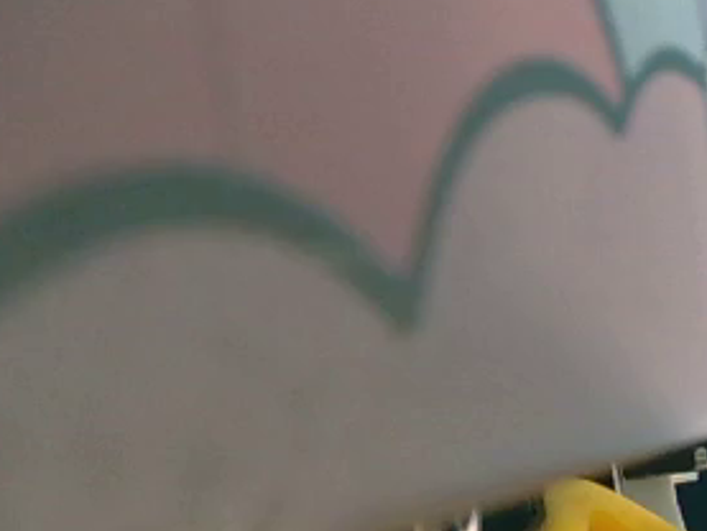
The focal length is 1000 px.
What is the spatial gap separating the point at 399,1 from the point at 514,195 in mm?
14

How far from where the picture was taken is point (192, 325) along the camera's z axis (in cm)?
4.5

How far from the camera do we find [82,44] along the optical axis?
4.1 centimetres

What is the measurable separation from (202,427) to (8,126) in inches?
0.62

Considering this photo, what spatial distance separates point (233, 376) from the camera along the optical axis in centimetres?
4.7

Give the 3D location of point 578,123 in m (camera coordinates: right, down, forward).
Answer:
(0.015, -0.009, 0.064)

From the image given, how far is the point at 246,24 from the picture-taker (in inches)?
1.80

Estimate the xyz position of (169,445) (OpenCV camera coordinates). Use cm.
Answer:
(-0.8, 0.8, 4.5)

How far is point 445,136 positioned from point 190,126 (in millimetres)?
16

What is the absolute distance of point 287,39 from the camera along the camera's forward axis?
4.7 cm

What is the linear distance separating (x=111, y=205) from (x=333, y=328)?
1.3 cm

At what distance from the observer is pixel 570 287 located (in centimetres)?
6.4

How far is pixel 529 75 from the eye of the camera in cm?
6.0

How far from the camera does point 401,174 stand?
5.3 cm

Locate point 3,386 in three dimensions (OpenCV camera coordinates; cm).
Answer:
(-1.3, 0.5, 4.1)

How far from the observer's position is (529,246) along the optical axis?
0.061 meters
